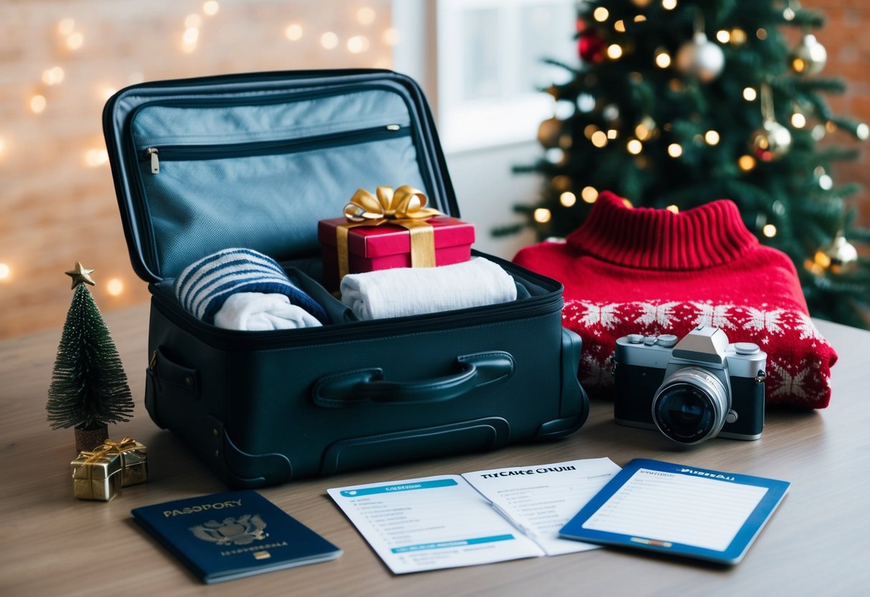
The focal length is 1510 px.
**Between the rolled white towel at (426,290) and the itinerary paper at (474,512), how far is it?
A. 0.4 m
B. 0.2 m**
B

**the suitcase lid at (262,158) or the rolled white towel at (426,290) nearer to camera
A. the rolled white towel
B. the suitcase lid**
A

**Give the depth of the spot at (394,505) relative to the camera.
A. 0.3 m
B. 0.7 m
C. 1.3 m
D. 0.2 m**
C

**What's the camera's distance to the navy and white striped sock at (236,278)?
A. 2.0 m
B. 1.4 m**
B

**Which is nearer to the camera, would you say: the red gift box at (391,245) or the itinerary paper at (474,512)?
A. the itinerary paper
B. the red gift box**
A

